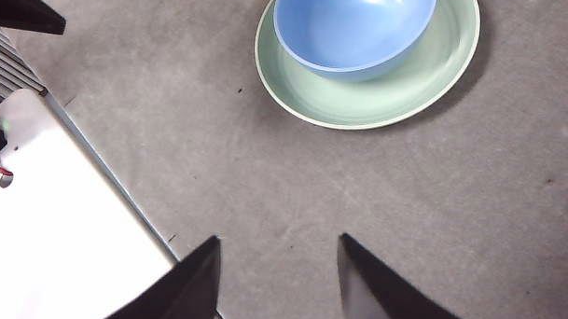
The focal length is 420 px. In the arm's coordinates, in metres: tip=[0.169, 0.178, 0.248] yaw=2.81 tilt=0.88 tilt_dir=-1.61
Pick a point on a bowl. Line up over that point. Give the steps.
Bowl: at (355, 4)
Where the gripper would land: (373, 314)
Error right in the image ~ 0.012 m (as if seen from straight overhead; perspective puts the point's pixel left of the landing spot)
Error up in the image ~ 0.276 m
Image right, in the arm's axes = (cos(yaw), sin(yaw)) = (cos(2.81), sin(2.81)) = (-0.946, 0.326)
Image up, in the arm's axes = (-sin(yaw), cos(yaw)) = (-0.326, -0.946)
Move = error right * image right + error up * image up = 0.012 * (-0.946, 0.326) + 0.276 * (-0.326, -0.946) = (-0.101, -0.257) m
New position = tip + move = (0.169, 0.178) + (-0.101, -0.257) = (0.068, -0.079) m
Length of the move = sqrt((-0.101)**2 + (-0.257)**2) = 0.276 m
Lined up to begin with (within 0.02 m)? 0.276 >= 0.02, so no
